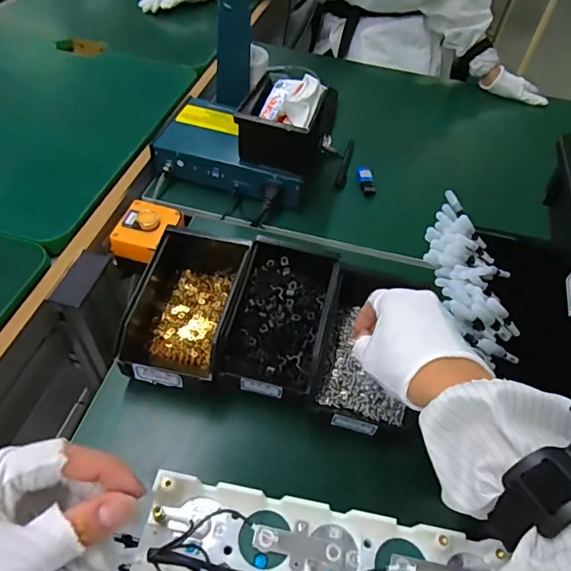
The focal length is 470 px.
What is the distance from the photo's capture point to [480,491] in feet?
0.856

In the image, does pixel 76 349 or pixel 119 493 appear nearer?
pixel 119 493

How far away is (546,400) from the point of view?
10.76 inches

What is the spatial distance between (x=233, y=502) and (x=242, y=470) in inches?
7.28

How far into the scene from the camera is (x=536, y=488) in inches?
9.46

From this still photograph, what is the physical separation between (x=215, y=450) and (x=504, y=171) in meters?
0.889

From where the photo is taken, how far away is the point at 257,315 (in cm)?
51.1

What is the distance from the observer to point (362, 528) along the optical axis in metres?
0.299

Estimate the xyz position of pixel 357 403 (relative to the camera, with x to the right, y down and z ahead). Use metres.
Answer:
(0.072, 0.118, 0.466)

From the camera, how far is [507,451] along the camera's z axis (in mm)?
257

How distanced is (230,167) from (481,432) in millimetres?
534

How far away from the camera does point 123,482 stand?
23.7cm

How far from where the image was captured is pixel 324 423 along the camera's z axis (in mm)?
476

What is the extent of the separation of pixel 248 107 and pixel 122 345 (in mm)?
386

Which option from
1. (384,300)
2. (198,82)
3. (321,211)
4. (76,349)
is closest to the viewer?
(384,300)

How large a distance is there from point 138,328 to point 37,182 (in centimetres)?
39.1

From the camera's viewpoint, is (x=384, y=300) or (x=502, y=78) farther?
(x=502, y=78)

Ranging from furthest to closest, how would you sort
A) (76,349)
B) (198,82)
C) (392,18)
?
(392,18) > (198,82) > (76,349)

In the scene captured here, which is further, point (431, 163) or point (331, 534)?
point (431, 163)

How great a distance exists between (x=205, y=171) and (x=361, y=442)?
1.461 ft

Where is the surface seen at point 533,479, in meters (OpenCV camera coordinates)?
(0.129, 0.101, 0.243)

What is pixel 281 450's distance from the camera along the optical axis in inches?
18.77

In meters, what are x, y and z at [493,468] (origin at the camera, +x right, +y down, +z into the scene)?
(0.115, 0.101, 0.260)
